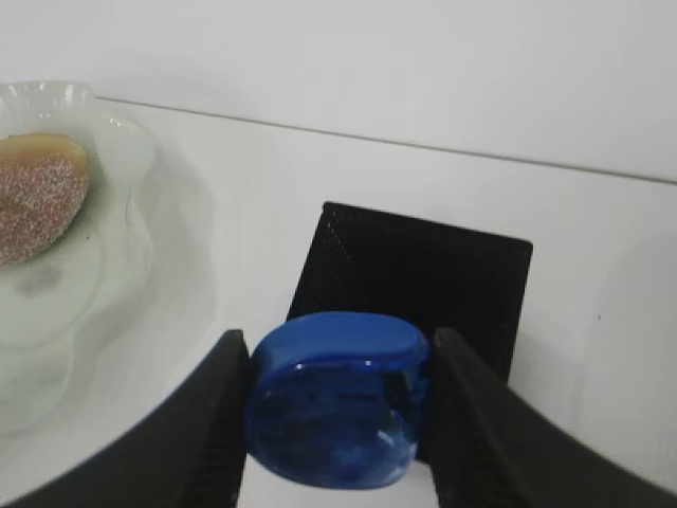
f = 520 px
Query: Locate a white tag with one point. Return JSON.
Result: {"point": null}
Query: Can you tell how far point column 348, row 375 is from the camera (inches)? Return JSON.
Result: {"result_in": 3.8}
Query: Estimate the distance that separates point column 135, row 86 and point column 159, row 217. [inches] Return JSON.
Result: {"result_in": 4.5}
